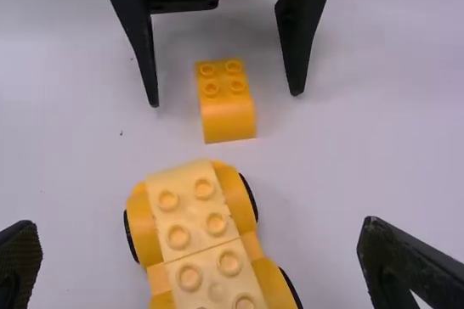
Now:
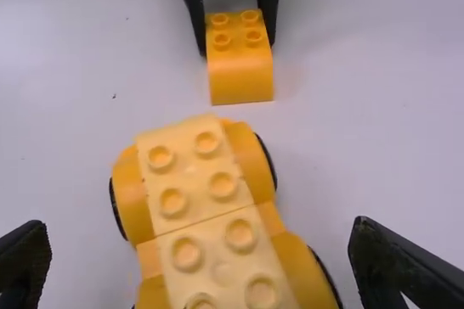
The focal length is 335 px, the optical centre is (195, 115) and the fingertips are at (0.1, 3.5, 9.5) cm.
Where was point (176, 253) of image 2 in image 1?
[181, 276]
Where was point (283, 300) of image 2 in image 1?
out of view
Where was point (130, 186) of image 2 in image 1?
[143, 221]
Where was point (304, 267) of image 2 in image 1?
[277, 287]
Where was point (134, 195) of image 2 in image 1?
[146, 229]
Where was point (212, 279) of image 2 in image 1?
[208, 297]
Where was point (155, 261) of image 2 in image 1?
[163, 281]
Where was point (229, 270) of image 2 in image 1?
[220, 290]
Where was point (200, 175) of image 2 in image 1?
[198, 215]
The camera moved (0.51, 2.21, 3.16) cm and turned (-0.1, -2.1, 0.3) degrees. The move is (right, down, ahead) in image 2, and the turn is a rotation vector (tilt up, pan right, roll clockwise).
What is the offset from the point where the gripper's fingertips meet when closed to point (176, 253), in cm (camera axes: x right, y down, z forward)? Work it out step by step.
In image 1: (181, 276)
Lens distortion: small
Without the rotation = (181, 276) rotated by (0.1, 2.1, -0.3) degrees = (194, 275)
Parallax in y = 275 − 253 = 22 px
Pixels from centre = 275 − 115 = 160 px
Depth = (focal length × move down − pixels from centre × move ahead) / parallax = (335 × 2.21 − 160 × 3.16) / 22 = (740.35 − 505.6) / 22 = 234.75 / 22 = 10.7 cm
Right of the camera = (x − centre x) × depth / focal length = (176 − 195) × 10.7 / 335 = -0.6 cm
Down from the camera = (y − centre y) × depth / focal length = (253 − 115) × 10.7 / 335 = 4.4 cm
From the fingertips = (right, down, depth) − fingertips = (-0.6, 4.4, 10.7) − (0.1, 3.5, 9.5) = (-0.7, 0.9, 1.2) cm
Between the fingers? maybe
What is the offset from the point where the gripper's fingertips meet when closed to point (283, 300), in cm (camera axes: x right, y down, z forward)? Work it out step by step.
In image 1: out of view, so can't triangulate
Depth by eye ≈ 8.7 cm
Right of the camera = (x − centre x) × depth / focal length = (283 − 195) × 8.7 / 335 = 2.3 cm
Down from the camera = (y − centre y) × depth / focal length = (300 − 115) × 8.7 / 335 = 4.8 cm
From the fingertips = (right, down, depth) − fingertips = (2.3, 4.8, 8.7) − (0.1, 3.5, 9.5) = (2.2, 1.3, -0.8) cm
Between the fingers? maybe
